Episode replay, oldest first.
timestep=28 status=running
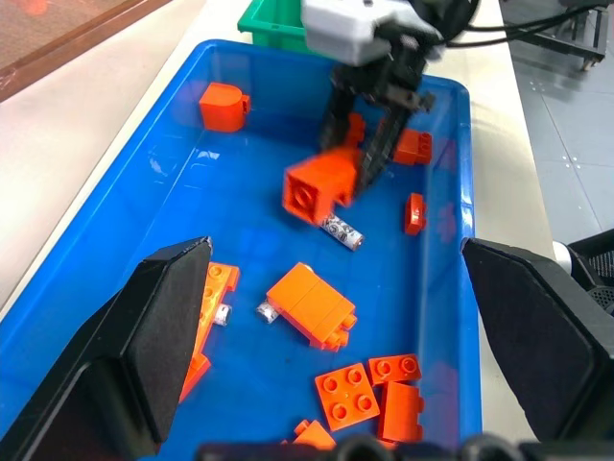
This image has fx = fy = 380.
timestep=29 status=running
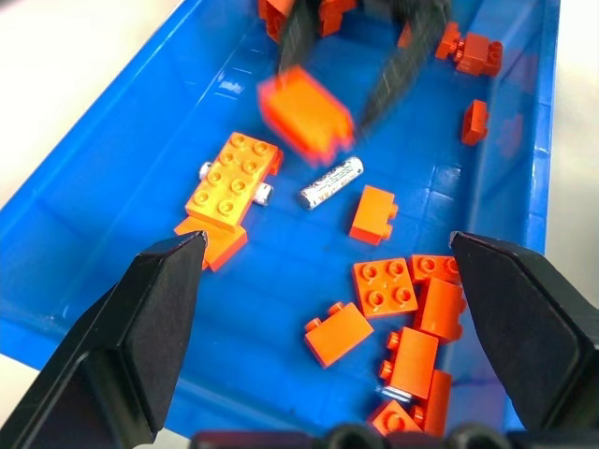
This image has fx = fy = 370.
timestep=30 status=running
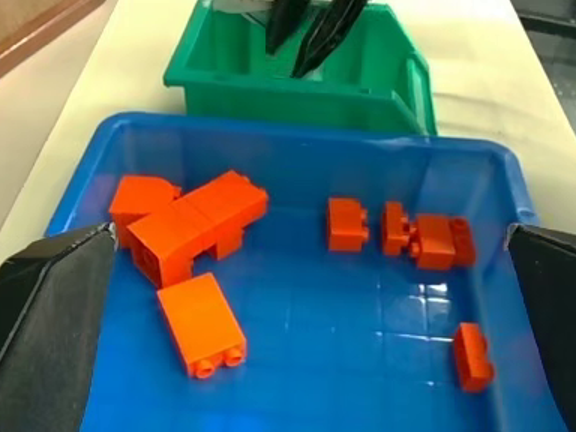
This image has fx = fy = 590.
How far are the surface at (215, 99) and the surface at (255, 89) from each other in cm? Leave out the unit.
2.5
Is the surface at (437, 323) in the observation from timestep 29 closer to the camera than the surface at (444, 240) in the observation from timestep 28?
yep
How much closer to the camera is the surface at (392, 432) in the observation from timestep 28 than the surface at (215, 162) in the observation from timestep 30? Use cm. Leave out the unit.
13.5
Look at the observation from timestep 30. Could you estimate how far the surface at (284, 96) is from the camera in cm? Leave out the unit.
32.5
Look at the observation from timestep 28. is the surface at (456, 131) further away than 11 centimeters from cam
yep
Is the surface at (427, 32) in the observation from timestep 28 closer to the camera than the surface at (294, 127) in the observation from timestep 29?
nope
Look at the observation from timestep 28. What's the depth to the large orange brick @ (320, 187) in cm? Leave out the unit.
23.9
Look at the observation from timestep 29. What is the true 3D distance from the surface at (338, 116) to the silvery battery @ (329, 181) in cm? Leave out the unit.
5.4
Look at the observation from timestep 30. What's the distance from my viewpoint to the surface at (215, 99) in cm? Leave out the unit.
33.1
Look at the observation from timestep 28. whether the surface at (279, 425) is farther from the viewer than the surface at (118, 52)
nope
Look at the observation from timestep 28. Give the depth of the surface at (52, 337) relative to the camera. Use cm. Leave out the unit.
19.5
